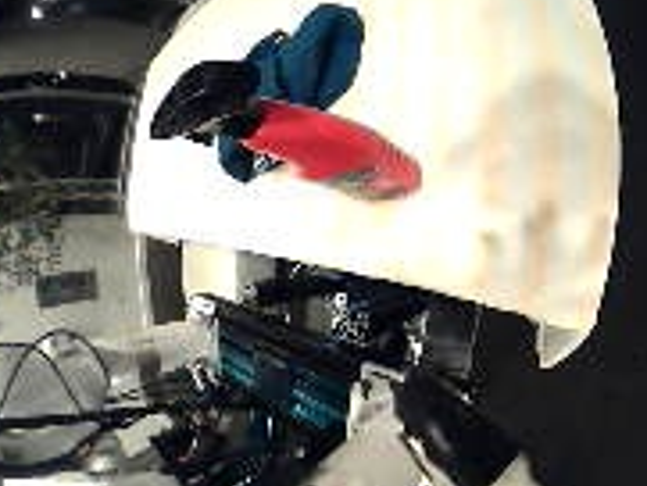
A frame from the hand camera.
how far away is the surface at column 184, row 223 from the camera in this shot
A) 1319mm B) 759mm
B)

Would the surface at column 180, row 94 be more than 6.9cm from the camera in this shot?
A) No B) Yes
B)

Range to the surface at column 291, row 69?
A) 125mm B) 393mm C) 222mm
B)

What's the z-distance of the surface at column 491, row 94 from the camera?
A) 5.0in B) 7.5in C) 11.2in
C)

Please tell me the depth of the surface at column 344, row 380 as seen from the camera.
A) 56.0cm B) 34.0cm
B)

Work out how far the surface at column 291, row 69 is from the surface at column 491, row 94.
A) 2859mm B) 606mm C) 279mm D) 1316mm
C)

